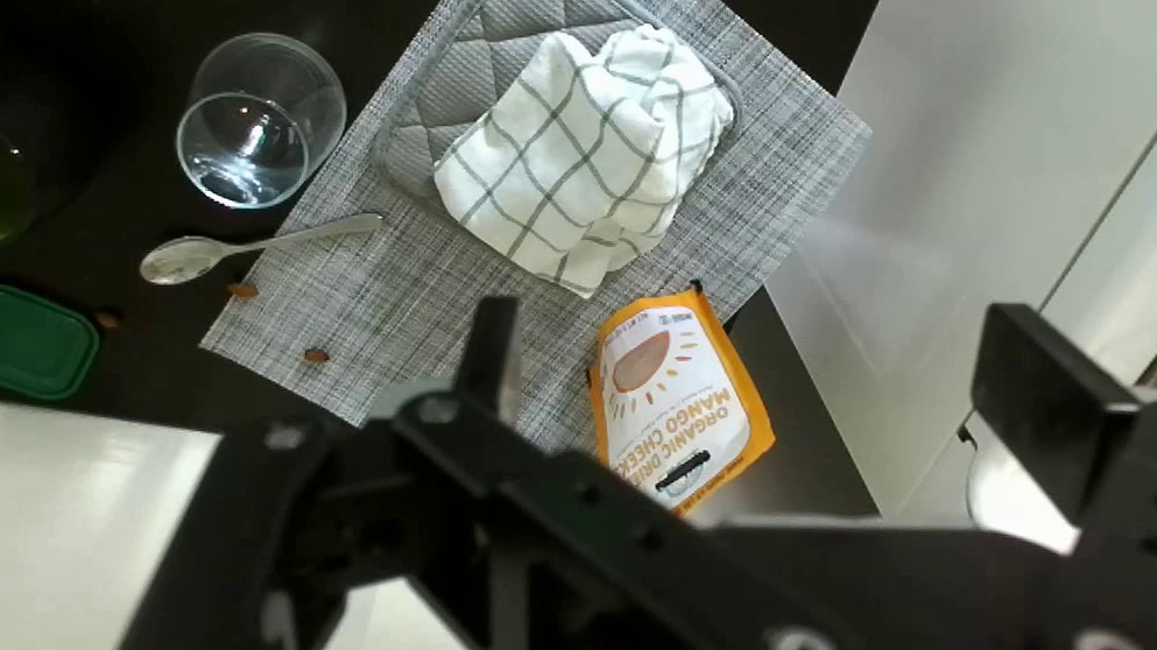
Query: Camera-to-upright mango pouch range? Give it in m.
Result: 0.580
Query: Across, is the checked cloth bigger than 0.09 m? Write 1 for yes and 0 for no.
Result: 1
Query: Do you think the checked cloth or the spoon is closer to the camera?
Result: checked cloth
Query: How long would a straight line from the checked cloth @ [584, 154] to the spoon @ [192, 259] be? Give it in m.
Result: 0.299
